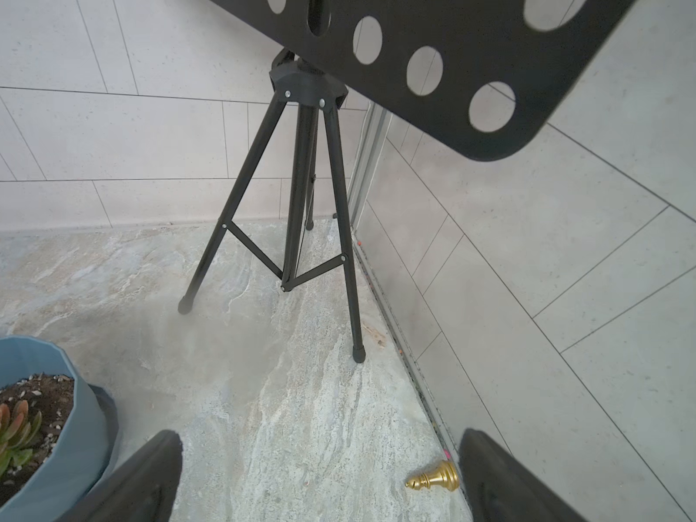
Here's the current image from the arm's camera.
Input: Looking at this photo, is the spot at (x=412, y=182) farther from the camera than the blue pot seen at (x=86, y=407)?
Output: yes
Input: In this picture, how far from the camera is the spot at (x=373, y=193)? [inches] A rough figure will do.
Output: 23
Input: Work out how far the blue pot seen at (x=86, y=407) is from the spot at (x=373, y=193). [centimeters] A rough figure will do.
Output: 50
